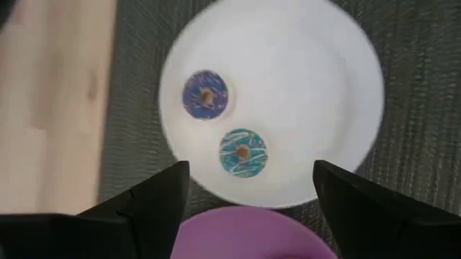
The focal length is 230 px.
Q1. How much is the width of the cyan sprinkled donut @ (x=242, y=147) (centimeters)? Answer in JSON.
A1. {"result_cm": 4.3}

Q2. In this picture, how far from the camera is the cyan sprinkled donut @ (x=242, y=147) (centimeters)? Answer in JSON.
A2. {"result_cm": 21.3}

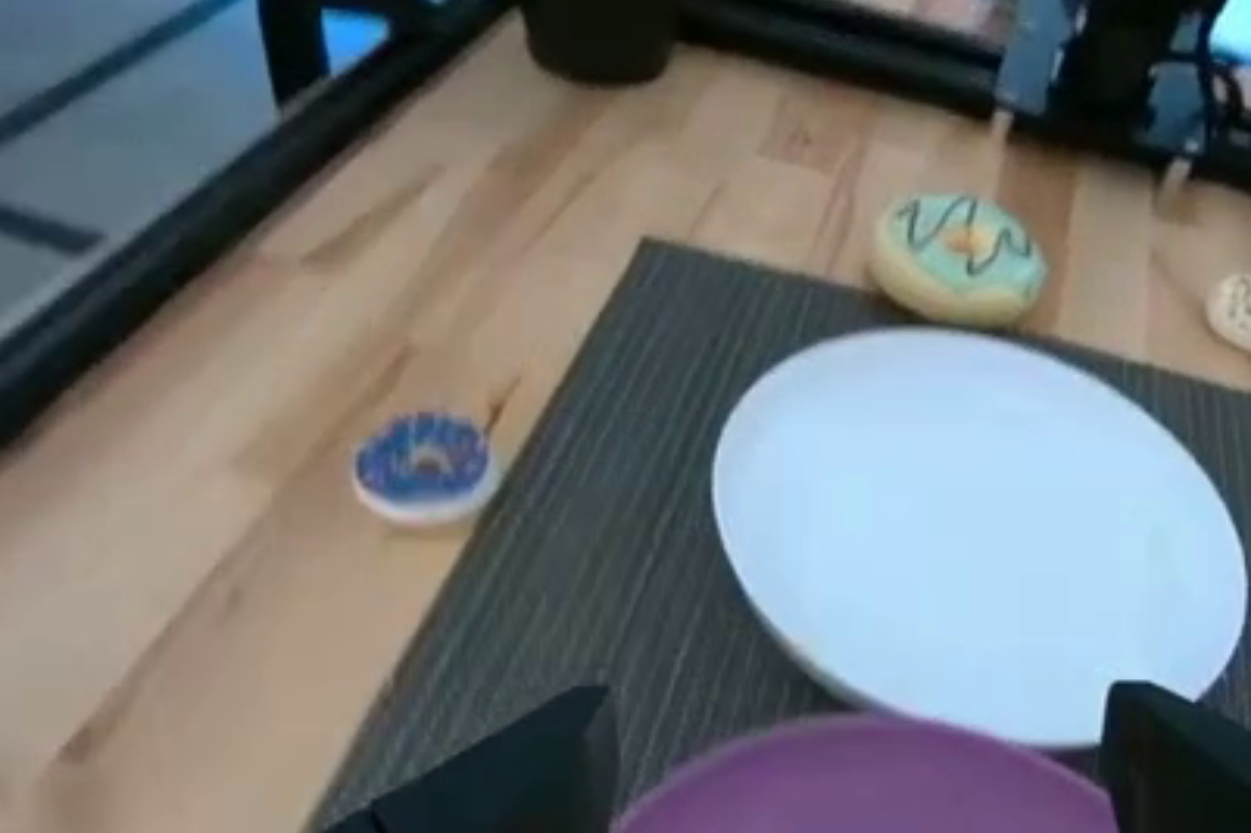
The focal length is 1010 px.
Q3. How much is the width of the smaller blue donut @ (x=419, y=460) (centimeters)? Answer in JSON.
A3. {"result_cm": 4.5}

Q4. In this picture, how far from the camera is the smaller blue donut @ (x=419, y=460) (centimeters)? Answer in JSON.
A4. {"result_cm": 35.1}

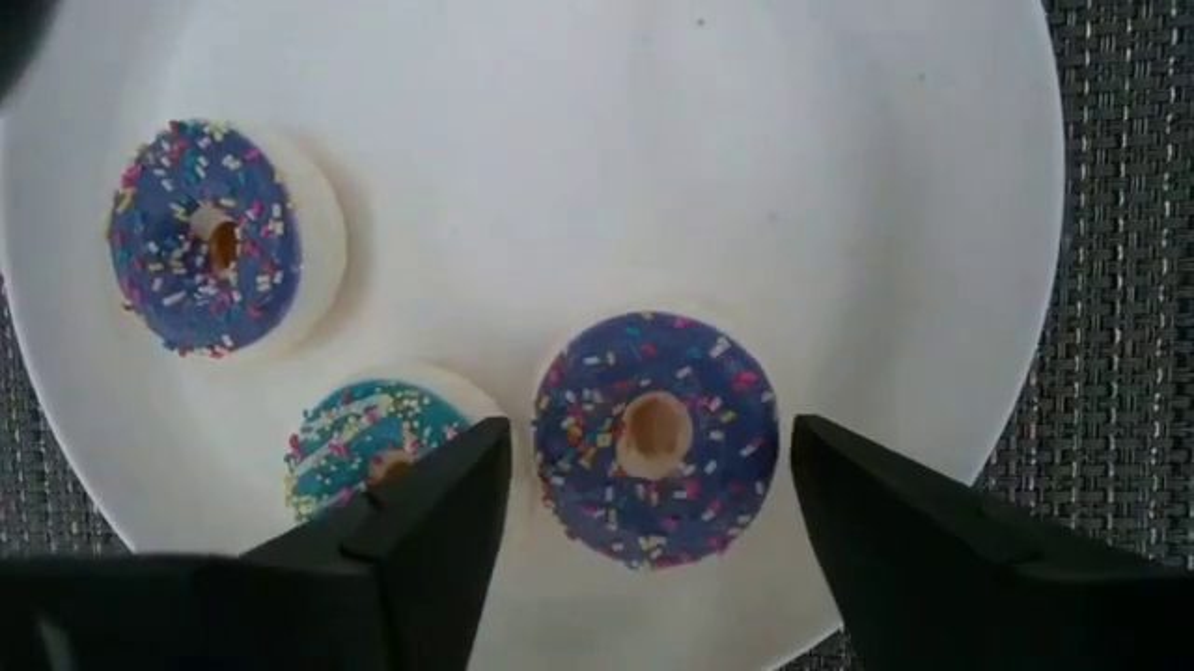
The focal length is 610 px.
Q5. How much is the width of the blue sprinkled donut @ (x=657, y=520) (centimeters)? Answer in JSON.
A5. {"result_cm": 4.3}

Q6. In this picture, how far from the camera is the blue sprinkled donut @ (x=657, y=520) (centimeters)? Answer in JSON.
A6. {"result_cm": 11.0}

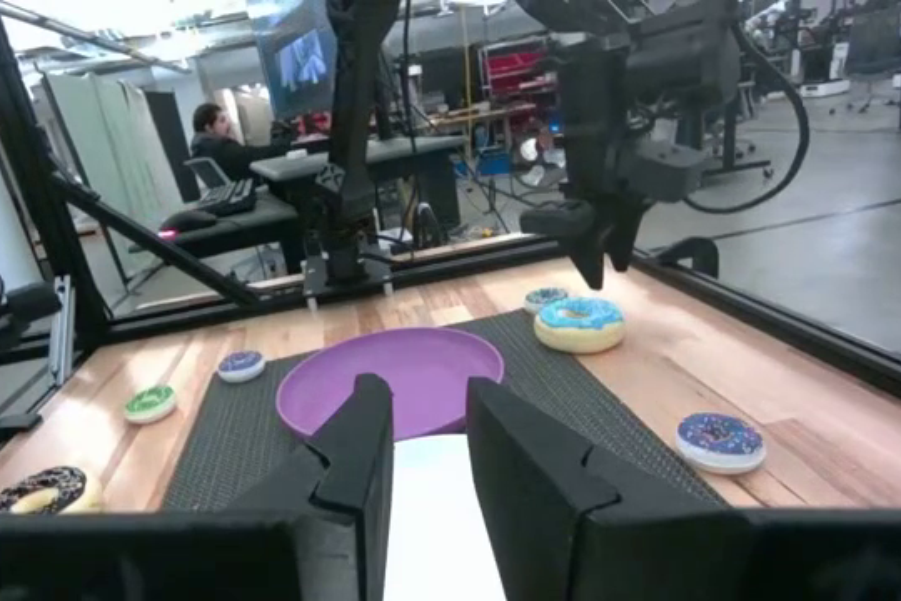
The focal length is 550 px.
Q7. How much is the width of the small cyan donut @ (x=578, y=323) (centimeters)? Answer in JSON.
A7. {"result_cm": 7.9}

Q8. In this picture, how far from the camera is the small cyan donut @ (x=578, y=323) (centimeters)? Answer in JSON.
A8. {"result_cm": 50.7}

